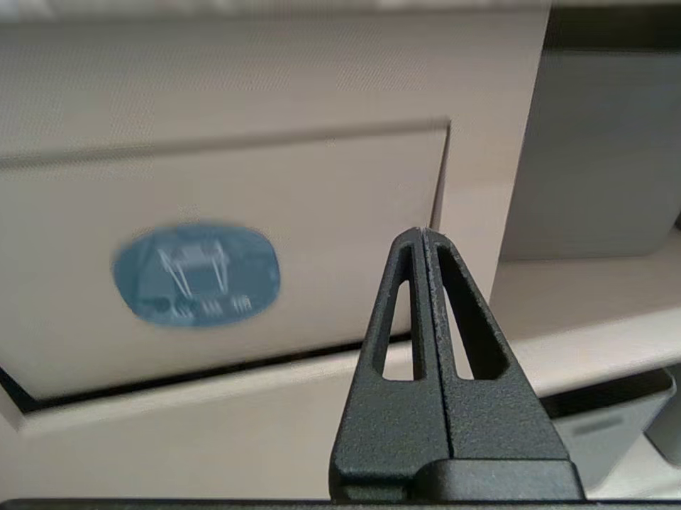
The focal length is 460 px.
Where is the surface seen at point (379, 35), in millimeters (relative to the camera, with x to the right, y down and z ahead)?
(19, -106, 222)

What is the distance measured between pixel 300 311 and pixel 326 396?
0.095 meters

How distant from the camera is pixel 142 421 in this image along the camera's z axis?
0.358m

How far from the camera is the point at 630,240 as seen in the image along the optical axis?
62.9cm

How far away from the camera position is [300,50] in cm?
22.0

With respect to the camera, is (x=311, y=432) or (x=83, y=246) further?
(x=311, y=432)

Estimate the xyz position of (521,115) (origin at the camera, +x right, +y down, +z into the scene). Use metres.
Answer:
(0.107, -0.083, 0.265)

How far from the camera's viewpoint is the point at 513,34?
234mm

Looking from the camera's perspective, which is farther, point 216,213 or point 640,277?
point 640,277

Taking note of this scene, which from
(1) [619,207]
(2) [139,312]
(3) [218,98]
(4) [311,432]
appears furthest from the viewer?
(1) [619,207]

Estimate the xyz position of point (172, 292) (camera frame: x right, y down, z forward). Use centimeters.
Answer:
(-10.4, 2.3, 29.8)

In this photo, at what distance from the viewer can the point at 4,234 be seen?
0.247 metres

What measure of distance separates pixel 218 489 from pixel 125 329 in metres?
0.209

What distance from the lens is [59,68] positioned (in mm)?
205

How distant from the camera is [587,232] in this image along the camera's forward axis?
0.619 meters

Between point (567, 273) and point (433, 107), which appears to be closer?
point (433, 107)

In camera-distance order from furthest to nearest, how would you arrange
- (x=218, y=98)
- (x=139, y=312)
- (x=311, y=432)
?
(x=311, y=432) → (x=139, y=312) → (x=218, y=98)

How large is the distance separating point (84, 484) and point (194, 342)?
167 millimetres

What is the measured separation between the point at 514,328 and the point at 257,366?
346 millimetres

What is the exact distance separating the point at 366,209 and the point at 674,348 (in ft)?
1.559

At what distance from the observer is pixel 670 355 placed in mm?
512

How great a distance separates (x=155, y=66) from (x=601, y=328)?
566mm

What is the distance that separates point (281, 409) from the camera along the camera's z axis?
0.385m
